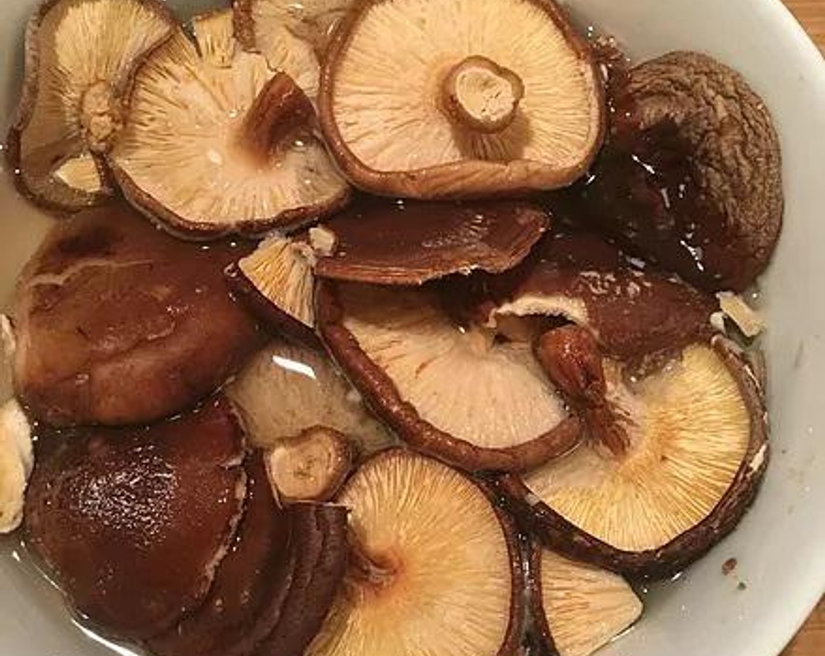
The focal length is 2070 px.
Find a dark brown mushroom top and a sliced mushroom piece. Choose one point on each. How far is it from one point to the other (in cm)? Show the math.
Dark brown mushroom top: at (139, 516), depth ≈ 37.8 cm
Sliced mushroom piece: at (656, 468), depth ≈ 39.0 cm
Gap in the image plane ≈ 9.6 cm
Depth gap = 39.0 − 37.8 = 1.2 cm
Distance = √(gap in the image plane² + depth gap²) = √(9.6² + 1.2²) = 9.7 cm
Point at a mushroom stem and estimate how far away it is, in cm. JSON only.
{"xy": [274, 116], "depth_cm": 39.0}
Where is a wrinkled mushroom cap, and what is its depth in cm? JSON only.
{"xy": [222, 139], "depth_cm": 39.8}
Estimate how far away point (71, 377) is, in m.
0.38
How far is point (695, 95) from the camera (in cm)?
37.8
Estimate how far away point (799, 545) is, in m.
0.37
